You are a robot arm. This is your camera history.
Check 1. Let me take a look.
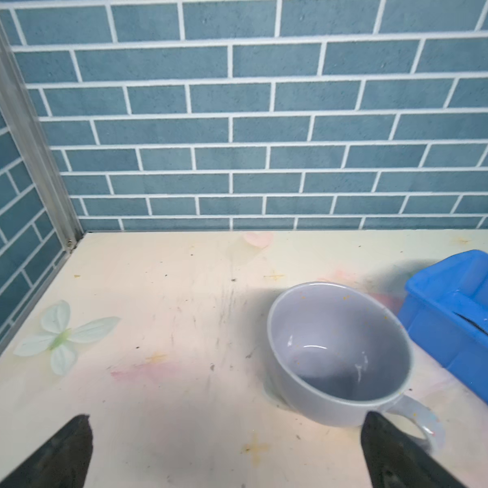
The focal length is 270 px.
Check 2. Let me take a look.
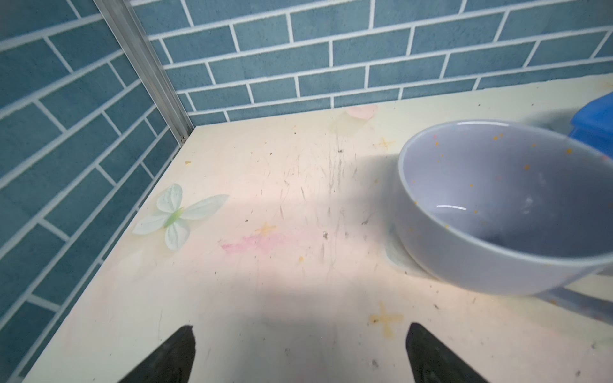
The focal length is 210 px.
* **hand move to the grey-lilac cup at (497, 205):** Right 166 mm, up 6 mm, forward 95 mm.
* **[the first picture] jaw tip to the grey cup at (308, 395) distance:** 127 mm.
